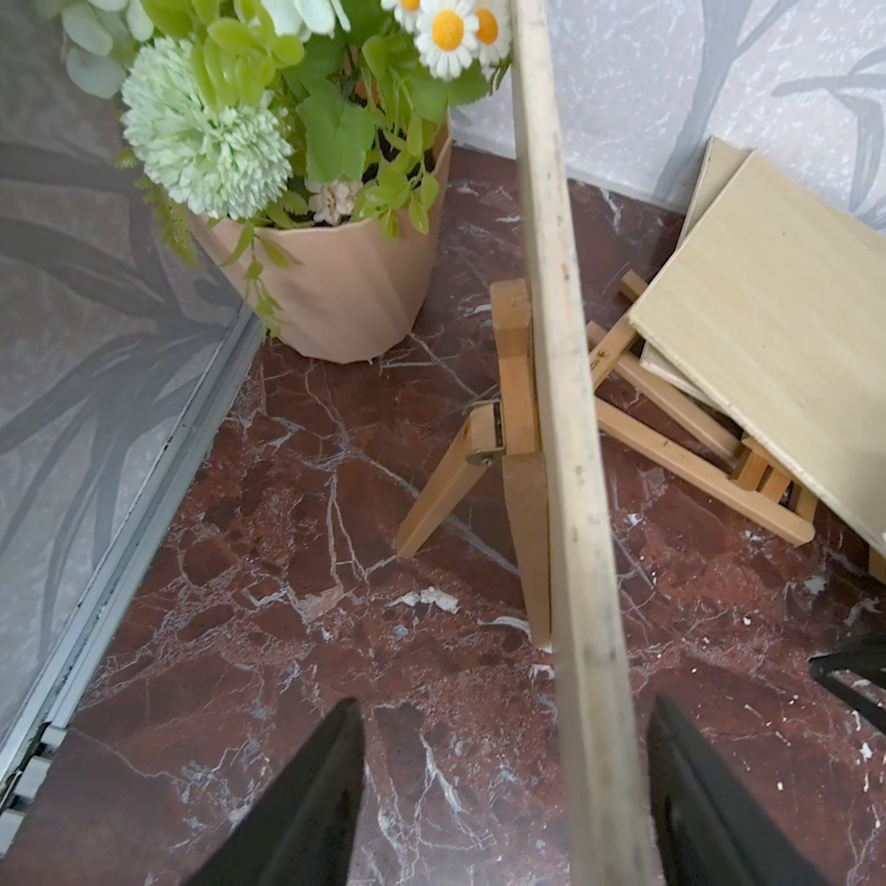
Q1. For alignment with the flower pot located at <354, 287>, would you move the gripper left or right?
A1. left

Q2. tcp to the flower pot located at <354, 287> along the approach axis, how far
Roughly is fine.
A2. roughly 29 centimeters

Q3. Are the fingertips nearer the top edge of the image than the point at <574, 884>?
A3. yes

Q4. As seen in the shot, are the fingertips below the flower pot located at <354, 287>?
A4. yes

